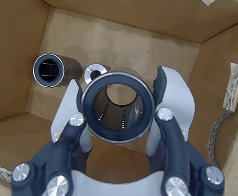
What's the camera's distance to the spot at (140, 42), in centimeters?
26.6

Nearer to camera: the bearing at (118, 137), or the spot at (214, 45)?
bearing at (118, 137)

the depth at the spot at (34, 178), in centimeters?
7.3

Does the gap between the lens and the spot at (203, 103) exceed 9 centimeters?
yes

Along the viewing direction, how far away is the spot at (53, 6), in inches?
11.0

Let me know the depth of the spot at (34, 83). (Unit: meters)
0.310

